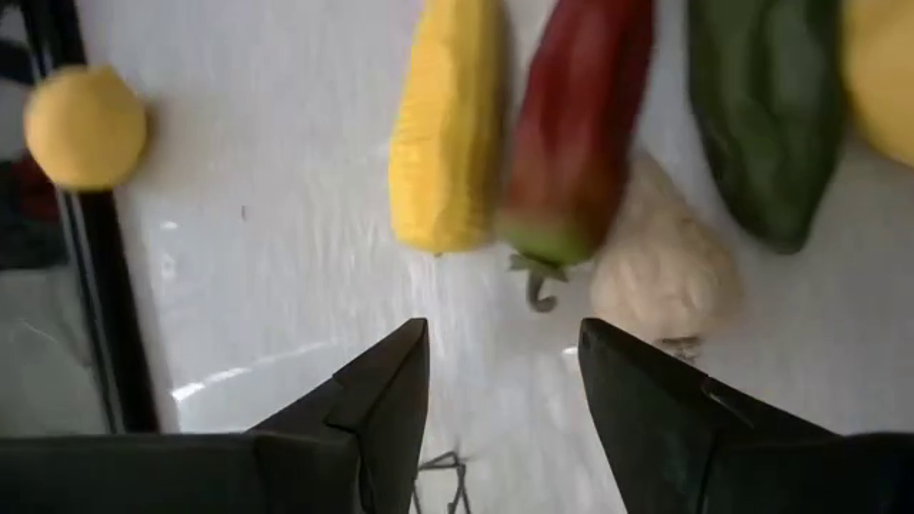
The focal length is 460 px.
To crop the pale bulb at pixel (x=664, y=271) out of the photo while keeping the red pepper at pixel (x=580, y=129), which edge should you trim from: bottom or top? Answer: bottom
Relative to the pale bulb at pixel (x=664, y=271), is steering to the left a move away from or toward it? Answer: away from
